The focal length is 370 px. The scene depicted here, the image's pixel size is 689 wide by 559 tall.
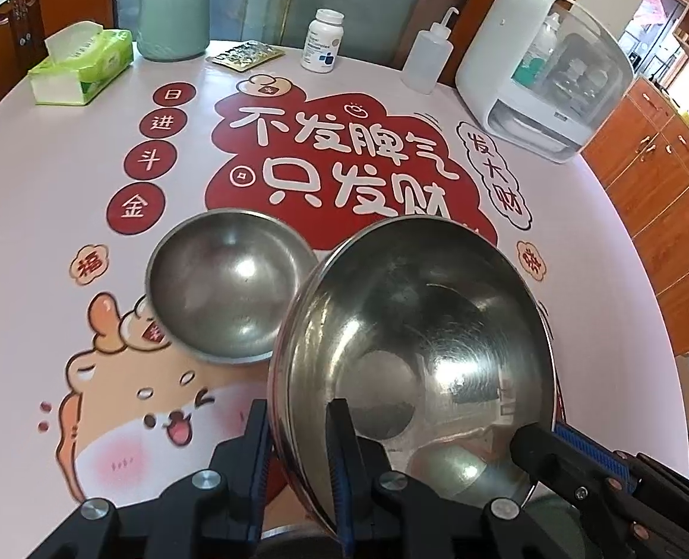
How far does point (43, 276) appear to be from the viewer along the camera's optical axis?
0.741 ft

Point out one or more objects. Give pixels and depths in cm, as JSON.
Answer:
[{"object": "squeeze bottle", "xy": [427, 57], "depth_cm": 50.9}, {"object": "tissue box", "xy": [83, 69], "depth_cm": 30.5}, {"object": "white appliance", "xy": [540, 72], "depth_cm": 46.5}, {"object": "pill bottle", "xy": [324, 42], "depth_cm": 45.6}, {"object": "green canister", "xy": [175, 15], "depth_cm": 37.2}, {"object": "large steel bowl", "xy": [416, 345], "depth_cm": 16.3}]

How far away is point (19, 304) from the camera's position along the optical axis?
0.680ft

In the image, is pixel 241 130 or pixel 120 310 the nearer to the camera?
pixel 120 310

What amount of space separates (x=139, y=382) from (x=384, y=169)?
13.19 inches

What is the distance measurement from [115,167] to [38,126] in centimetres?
17.0

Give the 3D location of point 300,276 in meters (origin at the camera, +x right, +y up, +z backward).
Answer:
(-0.030, 0.002, -0.244)

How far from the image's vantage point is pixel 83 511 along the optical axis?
51 millimetres

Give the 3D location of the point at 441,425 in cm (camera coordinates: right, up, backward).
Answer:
(4.6, -6.5, -15.2)

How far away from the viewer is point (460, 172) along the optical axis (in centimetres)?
45.9

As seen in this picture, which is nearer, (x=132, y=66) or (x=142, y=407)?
(x=142, y=407)

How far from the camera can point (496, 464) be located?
0.424 feet

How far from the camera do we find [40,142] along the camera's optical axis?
0.966 ft

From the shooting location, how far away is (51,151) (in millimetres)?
292

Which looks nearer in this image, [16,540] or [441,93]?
[16,540]

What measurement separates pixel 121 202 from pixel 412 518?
334 millimetres

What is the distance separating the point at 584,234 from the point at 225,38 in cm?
69.0

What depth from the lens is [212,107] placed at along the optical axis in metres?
0.39
